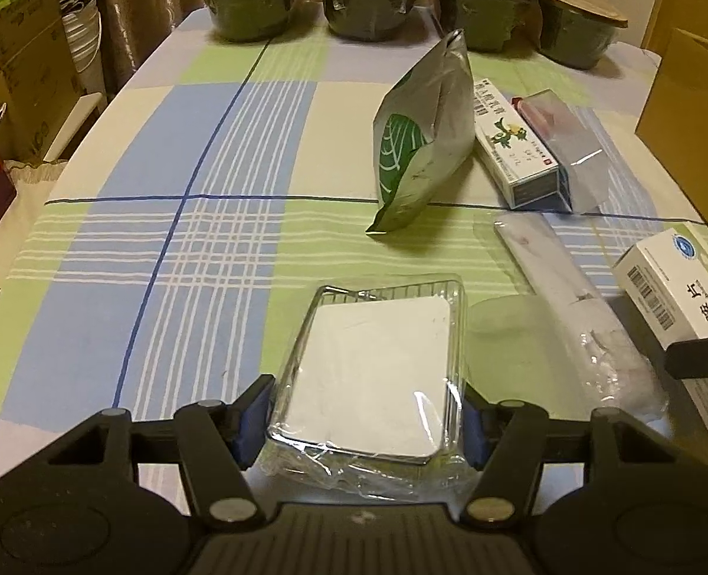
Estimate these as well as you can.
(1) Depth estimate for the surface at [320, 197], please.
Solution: 28.4 cm.
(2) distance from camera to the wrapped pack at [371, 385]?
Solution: 13.8 cm.
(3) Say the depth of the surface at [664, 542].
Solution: 4.4 cm.
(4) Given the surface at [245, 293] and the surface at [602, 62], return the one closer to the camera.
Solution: The surface at [245, 293].
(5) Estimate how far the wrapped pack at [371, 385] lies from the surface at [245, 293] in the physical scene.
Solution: 12.1 cm.
